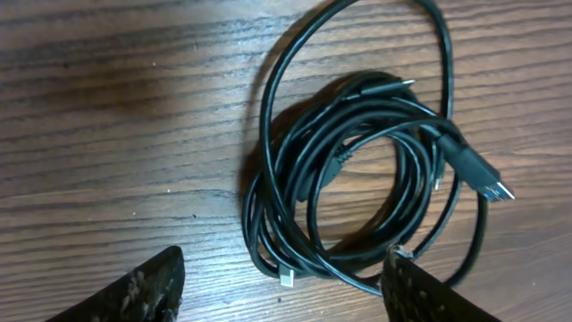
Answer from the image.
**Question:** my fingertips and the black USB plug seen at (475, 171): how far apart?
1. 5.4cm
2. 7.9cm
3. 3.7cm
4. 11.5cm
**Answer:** 4. 11.5cm

